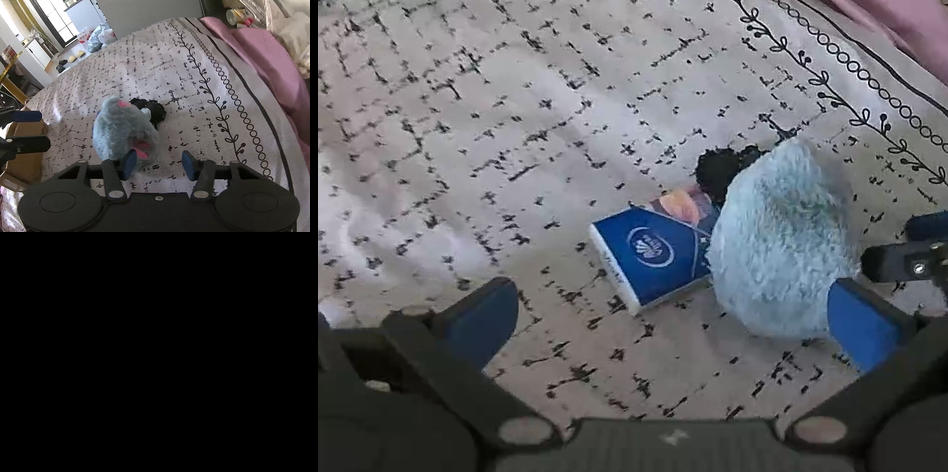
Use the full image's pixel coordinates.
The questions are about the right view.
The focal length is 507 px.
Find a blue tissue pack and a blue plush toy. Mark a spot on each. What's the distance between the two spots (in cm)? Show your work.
Blue tissue pack: at (656, 253), depth ≈ 25.3 cm
Blue plush toy: at (779, 233), depth ≈ 21.5 cm
Gap in the image plane ≈ 5.7 cm
Depth gap = 25.3 − 21.5 = 3.8 cm
Distance = √(gap in the image plane² + depth gap²) = √(5.7² + 3.8²) = 6.9 cm
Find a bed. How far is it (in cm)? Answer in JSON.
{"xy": [423, 64], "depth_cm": 33.5}
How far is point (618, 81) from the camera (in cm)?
34.2
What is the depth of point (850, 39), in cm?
39.1
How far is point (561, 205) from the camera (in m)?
0.290
